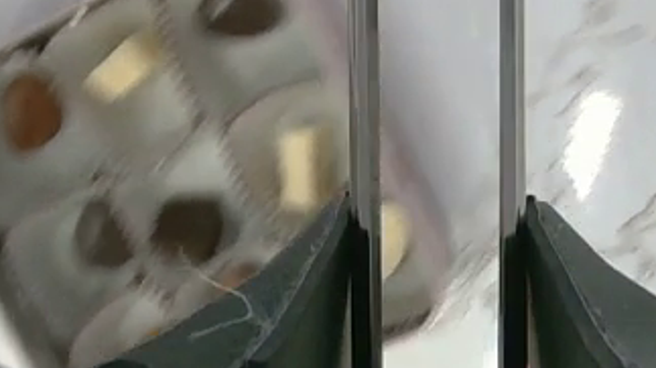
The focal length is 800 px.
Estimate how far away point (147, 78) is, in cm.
34.9
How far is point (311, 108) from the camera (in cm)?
34.4
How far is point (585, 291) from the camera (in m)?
0.10
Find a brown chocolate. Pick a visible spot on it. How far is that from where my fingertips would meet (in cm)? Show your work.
Where the fingertips would meet: at (436, 220), depth ≈ 14.9 cm
Brown chocolate: at (29, 106), depth ≈ 35.7 cm
Ahead = object depth − fingertip depth = 35.7 − 14.9 = 20.8 cm
Right of the fingertips ≈ -18.7 cm
Down from the fingertips ≈ -2.2 cm
Distance = √(ahead² + right² + down²) = √(20.8² + (-18.7)² + (-2.2)²) = 28.1 cm
